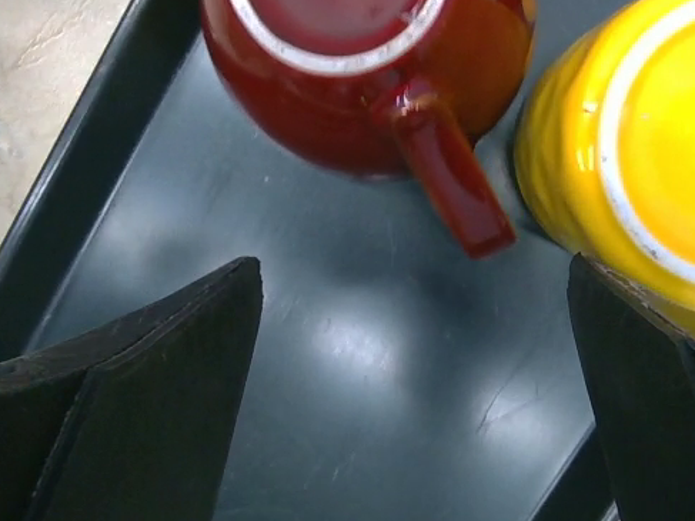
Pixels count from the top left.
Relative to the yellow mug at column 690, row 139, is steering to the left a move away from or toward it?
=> away from
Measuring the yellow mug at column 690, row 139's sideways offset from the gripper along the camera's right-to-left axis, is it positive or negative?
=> negative
